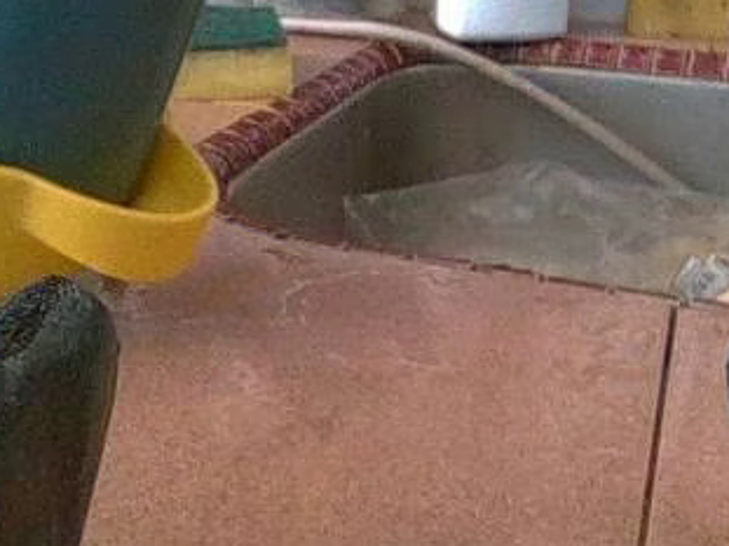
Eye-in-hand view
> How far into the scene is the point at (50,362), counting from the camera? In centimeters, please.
7.9 centimeters or so.
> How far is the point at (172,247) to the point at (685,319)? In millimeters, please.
roughly 127 millimeters
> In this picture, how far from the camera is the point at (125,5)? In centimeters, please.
Maybe 17.8 centimeters.
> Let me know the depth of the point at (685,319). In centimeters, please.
Approximately 23.6 centimeters.
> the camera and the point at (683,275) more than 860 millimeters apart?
no
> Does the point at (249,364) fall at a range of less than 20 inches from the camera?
yes
